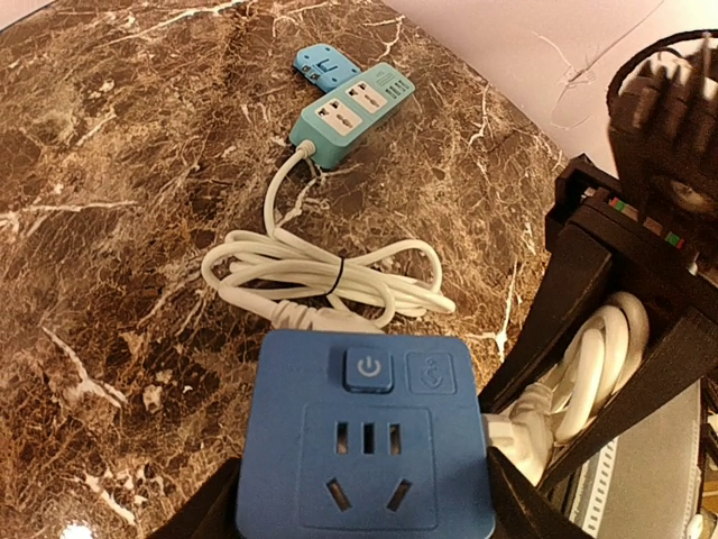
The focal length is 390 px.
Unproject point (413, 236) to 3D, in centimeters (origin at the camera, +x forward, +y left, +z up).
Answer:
(33.5, -5.6, 3.0)

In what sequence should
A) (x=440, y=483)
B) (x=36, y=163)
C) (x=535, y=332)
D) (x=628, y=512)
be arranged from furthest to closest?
(x=628, y=512)
(x=36, y=163)
(x=535, y=332)
(x=440, y=483)

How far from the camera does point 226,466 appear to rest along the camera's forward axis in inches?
3.25

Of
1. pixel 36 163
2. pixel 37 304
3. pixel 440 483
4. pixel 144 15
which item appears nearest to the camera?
pixel 440 483

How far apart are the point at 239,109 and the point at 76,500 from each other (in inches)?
12.52

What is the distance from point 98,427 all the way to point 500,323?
33.5 cm

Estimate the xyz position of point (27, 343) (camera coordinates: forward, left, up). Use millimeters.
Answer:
(175, 196, -44)

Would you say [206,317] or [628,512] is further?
[628,512]

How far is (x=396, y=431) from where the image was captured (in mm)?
87

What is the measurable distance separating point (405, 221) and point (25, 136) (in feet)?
1.091

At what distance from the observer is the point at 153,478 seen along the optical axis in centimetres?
18.2

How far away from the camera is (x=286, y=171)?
0.293 meters

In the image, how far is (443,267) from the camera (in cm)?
33.7

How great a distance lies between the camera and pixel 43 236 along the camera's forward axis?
0.657ft

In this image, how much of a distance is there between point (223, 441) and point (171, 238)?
13.7 cm

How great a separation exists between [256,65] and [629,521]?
690 mm

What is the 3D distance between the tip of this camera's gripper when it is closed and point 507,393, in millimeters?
59

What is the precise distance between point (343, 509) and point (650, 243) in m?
0.118

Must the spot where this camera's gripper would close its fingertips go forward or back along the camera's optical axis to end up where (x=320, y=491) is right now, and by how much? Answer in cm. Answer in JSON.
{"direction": "back", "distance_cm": 1.8}

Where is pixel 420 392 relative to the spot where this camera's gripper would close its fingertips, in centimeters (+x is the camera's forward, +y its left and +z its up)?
(0.1, -1.6, 2.3)

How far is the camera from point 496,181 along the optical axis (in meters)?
0.430

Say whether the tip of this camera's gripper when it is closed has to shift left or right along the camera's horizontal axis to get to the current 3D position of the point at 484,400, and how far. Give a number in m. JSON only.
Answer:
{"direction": "right", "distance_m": 0.044}

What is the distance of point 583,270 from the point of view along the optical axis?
0.108 metres

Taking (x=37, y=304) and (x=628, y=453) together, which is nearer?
(x=37, y=304)

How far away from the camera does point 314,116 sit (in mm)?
296

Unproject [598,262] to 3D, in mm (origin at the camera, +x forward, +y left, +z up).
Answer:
(105, -79, 3)

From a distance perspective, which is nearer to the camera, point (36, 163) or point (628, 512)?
point (36, 163)
